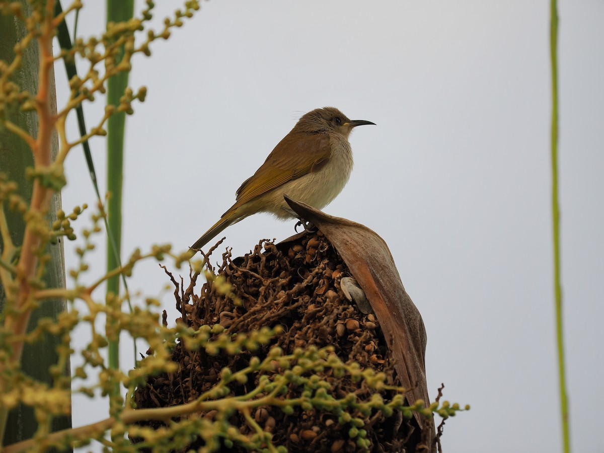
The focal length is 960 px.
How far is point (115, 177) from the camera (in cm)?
37.3
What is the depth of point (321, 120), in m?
0.640
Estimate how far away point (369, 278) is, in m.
0.379
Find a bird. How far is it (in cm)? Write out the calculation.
Pixel: (296, 170)
Endpoints: (193, 251), (363, 120)
Apparent size = sqrt((363 - 193)^2 + (251 - 120)^2) = 215 px
Physical size: about 12.8 cm
Distance from the camera = focal length * physical size / apparent size = 960 * 12.8 / 215 = 57.2 cm
